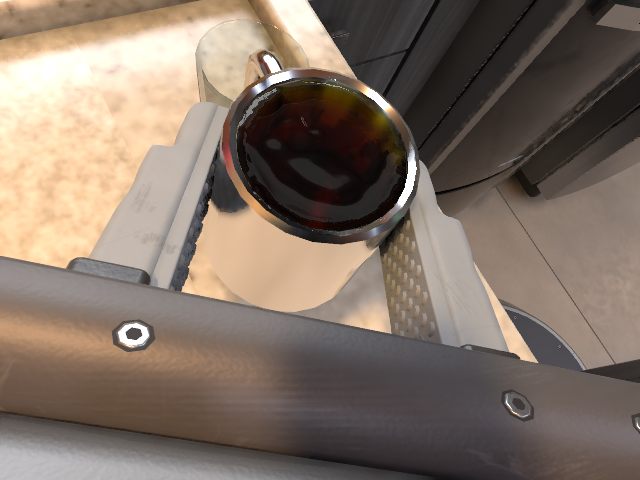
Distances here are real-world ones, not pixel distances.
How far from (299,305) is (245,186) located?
0.053 metres

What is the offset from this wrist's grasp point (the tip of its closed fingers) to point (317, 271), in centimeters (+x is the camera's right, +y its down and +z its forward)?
(0.4, 3.2, -2.8)

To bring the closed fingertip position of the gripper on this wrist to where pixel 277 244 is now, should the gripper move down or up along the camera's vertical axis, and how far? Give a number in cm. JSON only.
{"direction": "down", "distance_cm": 2.5}

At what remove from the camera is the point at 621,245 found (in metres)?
1.540

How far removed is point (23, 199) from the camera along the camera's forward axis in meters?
0.215

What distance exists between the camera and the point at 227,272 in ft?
0.473

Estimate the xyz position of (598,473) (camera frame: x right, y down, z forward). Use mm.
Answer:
(35, 29, 62)

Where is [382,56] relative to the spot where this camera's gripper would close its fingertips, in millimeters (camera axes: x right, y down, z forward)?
(81, -202, 464)

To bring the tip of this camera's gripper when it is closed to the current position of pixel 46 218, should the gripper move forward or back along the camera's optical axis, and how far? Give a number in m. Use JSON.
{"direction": "forward", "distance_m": 0.064}

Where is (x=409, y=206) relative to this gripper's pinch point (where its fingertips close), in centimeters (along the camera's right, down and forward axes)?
(2.5, 1.7, -3.4)

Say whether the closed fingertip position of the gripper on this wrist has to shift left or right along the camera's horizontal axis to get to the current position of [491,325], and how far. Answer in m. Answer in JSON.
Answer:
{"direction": "right", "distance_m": 0.038}

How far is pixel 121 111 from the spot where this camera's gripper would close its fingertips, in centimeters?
13.6

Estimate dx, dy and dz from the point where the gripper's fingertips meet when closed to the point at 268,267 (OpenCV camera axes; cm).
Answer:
(-0.9, 3.1, -2.6)

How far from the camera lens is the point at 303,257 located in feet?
0.377

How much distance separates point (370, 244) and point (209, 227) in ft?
0.166

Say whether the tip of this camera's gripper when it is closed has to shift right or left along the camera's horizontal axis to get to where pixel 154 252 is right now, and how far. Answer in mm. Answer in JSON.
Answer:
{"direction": "left", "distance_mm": 25}

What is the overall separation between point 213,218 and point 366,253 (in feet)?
0.139

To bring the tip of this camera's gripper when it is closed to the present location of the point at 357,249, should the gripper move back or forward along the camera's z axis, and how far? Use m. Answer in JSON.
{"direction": "back", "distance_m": 0.036}

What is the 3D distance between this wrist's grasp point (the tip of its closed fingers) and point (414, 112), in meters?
0.716

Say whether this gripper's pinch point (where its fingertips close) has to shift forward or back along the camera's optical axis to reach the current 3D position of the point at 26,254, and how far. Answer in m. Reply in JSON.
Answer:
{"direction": "forward", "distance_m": 0.056}
